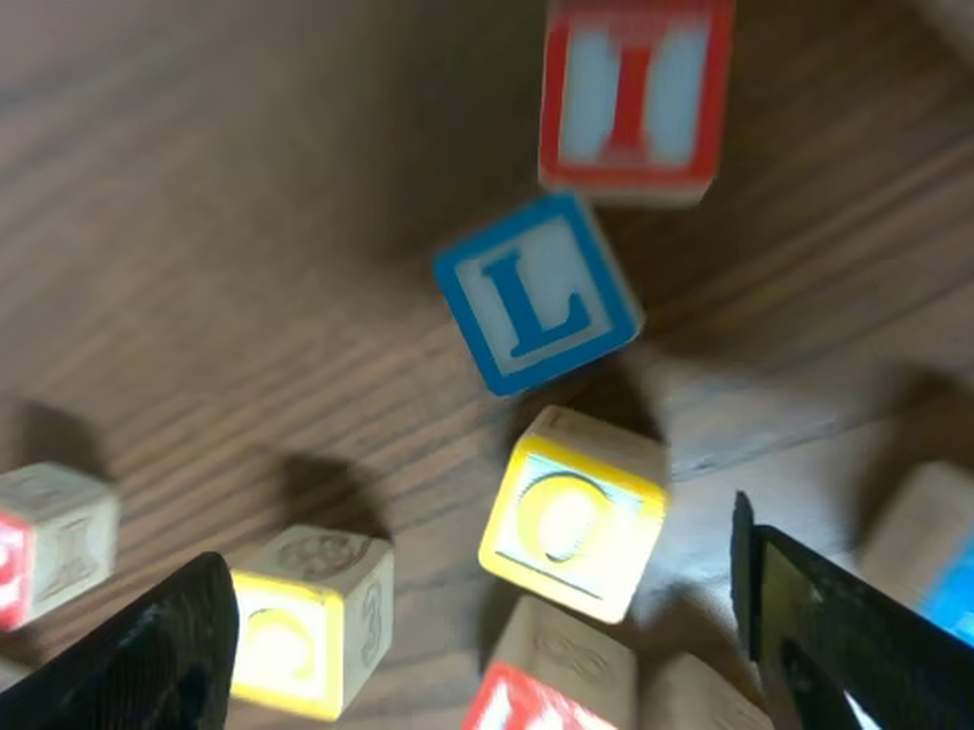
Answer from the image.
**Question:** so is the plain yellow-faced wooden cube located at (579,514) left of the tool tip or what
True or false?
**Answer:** False

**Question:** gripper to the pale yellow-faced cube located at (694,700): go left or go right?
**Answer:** Right

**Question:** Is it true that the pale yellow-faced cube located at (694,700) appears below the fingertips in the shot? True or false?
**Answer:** True

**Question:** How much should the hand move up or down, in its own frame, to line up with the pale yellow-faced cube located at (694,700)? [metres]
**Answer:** Down by 0.049 m

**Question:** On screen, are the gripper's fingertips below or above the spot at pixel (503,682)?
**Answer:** Above

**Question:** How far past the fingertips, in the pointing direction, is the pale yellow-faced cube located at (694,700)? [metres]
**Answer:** Approximately 0.023 m

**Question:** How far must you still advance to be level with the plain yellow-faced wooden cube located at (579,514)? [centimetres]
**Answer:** Approximately 2.6 cm

